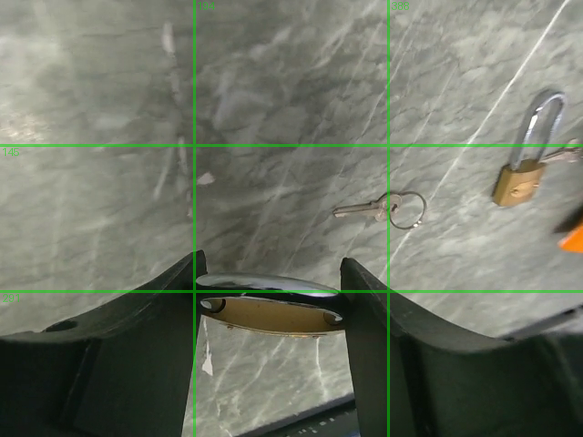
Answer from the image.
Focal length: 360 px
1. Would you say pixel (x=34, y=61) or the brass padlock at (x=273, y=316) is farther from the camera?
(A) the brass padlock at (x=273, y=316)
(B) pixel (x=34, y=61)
A
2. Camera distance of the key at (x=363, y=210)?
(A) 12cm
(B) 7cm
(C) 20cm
C
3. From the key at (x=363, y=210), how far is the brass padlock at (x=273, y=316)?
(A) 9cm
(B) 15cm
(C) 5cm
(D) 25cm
A
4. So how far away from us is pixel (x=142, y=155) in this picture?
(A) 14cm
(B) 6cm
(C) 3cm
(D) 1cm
A
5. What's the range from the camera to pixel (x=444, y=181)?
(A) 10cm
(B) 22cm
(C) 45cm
B
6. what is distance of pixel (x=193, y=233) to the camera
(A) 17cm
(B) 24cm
A
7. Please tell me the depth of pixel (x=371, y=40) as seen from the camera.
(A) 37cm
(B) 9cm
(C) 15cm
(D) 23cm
C
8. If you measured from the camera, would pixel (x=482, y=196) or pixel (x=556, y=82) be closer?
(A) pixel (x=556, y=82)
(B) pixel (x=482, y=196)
A
